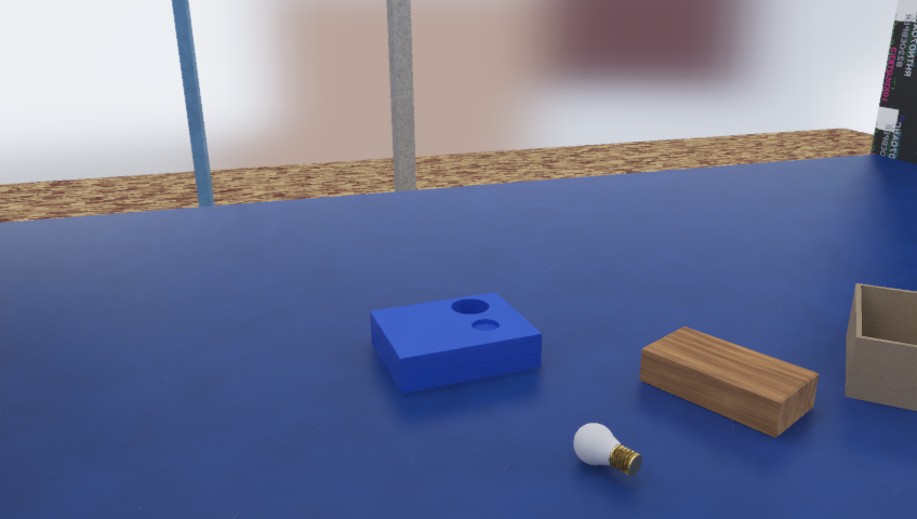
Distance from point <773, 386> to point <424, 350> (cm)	23.3
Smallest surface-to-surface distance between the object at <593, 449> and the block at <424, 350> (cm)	10.8
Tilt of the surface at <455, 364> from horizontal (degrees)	90
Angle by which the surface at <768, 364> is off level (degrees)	0
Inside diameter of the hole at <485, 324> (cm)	2.1
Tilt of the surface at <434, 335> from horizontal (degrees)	0
